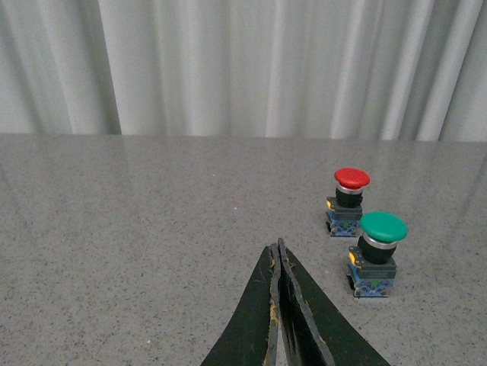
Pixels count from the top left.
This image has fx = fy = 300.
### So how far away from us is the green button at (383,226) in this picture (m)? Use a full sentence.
The z-distance from the camera to the green button at (383,226) is 0.25 m.

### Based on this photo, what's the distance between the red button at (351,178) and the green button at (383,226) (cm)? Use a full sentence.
The vector from the red button at (351,178) to the green button at (383,226) has a length of 9 cm.

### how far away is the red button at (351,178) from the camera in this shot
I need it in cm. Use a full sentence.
The camera sees the red button at (351,178) at a depth of 33 cm.

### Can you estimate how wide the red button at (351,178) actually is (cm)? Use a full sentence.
The red button at (351,178) has a width of 4 cm.

